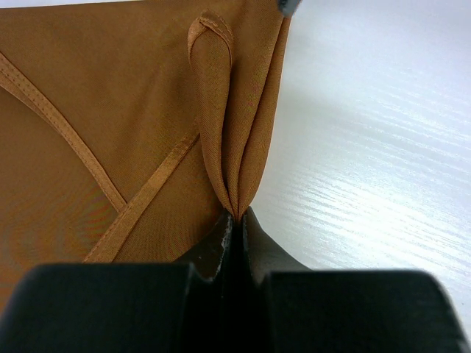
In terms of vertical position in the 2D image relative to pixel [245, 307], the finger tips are further up.
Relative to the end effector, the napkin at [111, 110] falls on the left.
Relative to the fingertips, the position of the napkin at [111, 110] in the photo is higher.
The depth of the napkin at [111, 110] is 17.6 centimeters.
